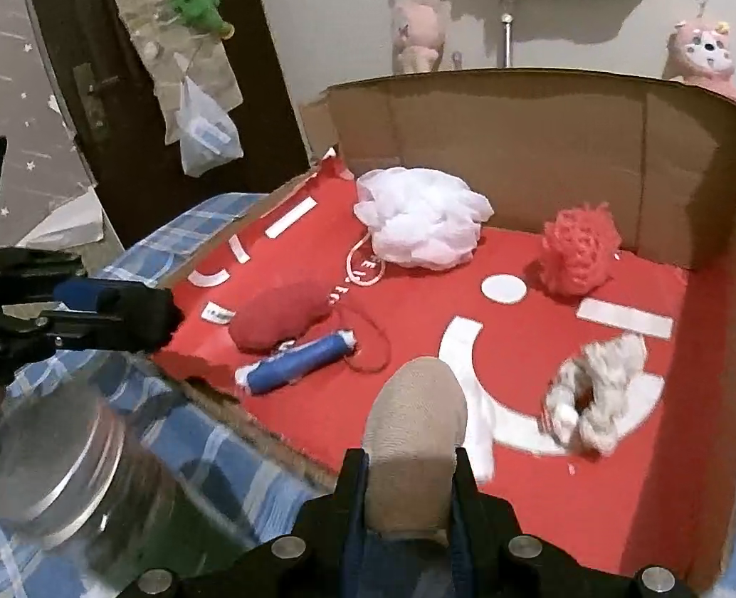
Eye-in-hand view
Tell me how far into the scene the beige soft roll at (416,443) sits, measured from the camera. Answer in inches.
4.1 inches.
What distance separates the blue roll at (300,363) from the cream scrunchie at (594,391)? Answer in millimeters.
170 millimeters.
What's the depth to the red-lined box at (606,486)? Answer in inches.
6.6 inches.
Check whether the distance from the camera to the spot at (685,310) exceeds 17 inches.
No.
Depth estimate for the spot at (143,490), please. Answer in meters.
0.117 meters.
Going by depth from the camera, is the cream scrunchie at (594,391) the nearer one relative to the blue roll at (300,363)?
Yes.
